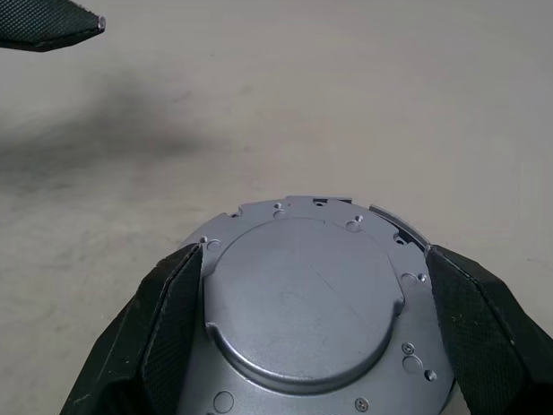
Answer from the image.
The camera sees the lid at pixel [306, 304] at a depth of 9.1 centimeters.
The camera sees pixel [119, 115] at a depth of 19.9 centimeters.
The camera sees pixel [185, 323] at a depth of 8.3 centimeters.
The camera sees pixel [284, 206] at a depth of 12.0 centimeters.
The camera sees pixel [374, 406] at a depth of 7.6 centimeters.
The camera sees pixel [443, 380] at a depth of 8.2 centimeters.
